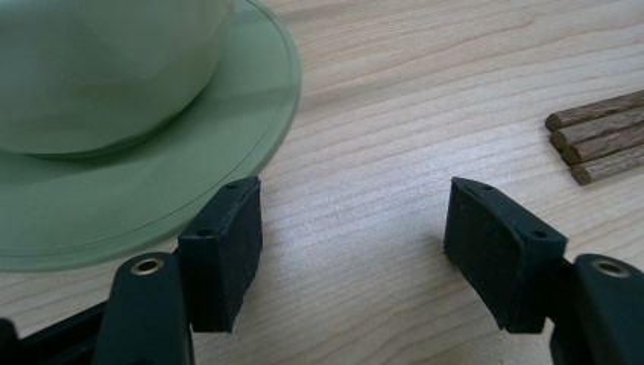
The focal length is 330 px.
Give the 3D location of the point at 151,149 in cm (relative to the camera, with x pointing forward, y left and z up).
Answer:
(12.1, 6.3, 1.2)

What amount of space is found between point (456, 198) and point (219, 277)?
6.1 cm

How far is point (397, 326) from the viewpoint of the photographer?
94mm

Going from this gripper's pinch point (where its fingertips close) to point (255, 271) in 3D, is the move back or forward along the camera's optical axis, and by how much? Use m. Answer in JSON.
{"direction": "back", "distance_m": 0.017}

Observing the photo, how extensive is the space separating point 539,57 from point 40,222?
21.2cm

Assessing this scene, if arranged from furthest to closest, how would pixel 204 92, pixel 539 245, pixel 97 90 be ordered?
pixel 204 92 > pixel 97 90 > pixel 539 245

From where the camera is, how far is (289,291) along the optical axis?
9.9 centimetres

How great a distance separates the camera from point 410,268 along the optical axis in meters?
0.103

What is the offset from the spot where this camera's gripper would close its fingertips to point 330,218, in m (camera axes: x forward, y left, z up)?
(-0.002, 0.007, -0.004)

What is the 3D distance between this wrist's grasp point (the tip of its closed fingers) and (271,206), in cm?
2.7

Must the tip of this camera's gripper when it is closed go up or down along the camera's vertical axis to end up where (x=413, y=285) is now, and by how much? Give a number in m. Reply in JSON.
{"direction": "down", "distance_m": 0.024}

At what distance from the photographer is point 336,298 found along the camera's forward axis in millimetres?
98

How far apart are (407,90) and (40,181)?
144mm

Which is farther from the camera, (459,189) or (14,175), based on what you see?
(14,175)

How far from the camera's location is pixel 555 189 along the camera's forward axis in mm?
117

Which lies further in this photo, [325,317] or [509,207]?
[325,317]

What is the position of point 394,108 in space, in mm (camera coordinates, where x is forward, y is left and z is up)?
(136, -30, 31)

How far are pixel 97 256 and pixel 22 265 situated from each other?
0.023 meters

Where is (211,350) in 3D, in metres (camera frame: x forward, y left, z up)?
(0.091, 0.031, -0.046)

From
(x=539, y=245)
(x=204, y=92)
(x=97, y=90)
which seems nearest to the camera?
(x=539, y=245)

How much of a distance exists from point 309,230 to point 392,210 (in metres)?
0.029

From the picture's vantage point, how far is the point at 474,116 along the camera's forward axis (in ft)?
0.440

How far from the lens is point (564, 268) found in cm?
6.2

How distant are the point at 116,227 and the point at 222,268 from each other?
2.47 inches

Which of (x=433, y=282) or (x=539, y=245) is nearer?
(x=539, y=245)

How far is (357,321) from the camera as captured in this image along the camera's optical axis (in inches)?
3.73

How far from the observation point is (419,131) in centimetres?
13.0
